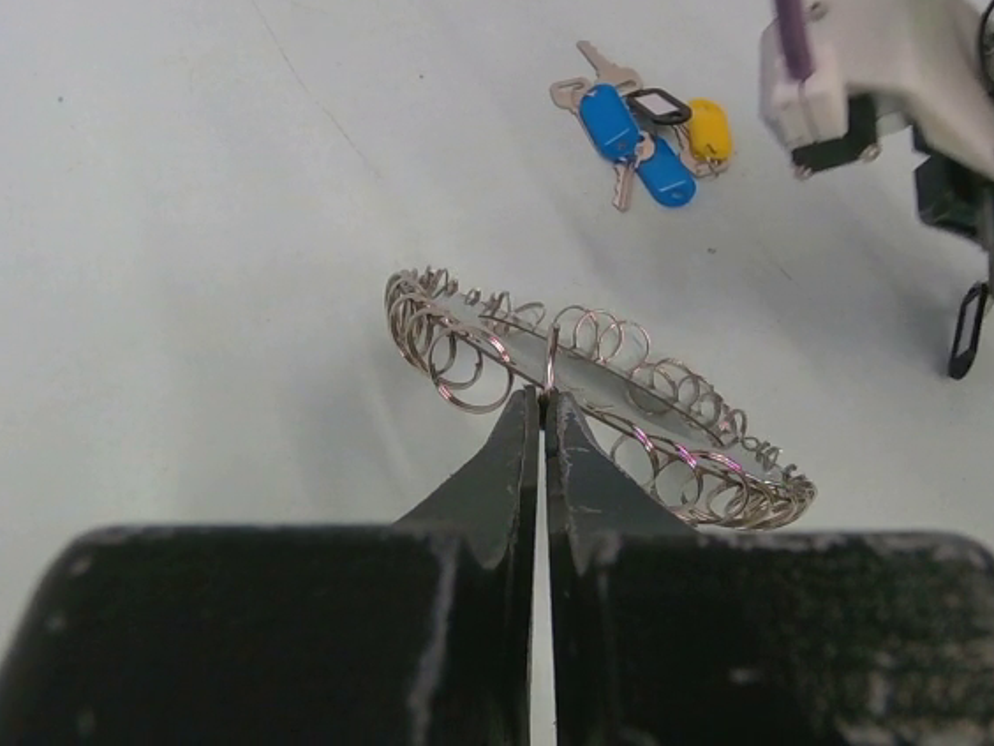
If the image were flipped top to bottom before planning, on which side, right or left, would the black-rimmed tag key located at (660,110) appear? right
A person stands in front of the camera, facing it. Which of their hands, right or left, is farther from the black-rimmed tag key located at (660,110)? right
